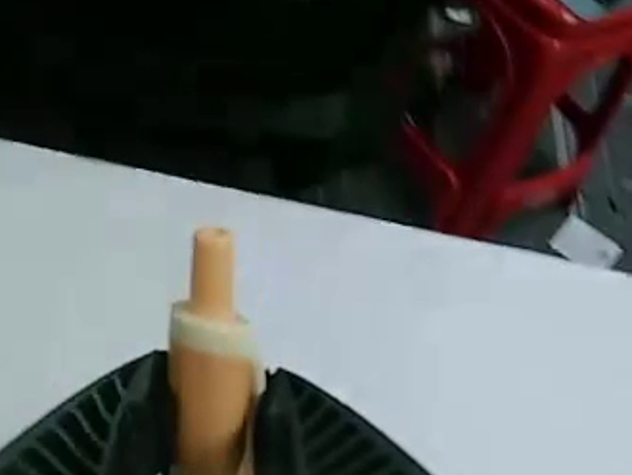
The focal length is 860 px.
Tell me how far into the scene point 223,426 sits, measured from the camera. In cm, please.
13.6 centimetres or so.
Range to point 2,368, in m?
Roughly 0.405 metres from the viewpoint.
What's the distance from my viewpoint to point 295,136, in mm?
Maybe 906 millimetres.
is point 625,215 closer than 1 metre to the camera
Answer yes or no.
no
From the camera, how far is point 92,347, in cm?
The camera is 42.1 centimetres from point 92,347.
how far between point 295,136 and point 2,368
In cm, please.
It's about 54.4 centimetres.
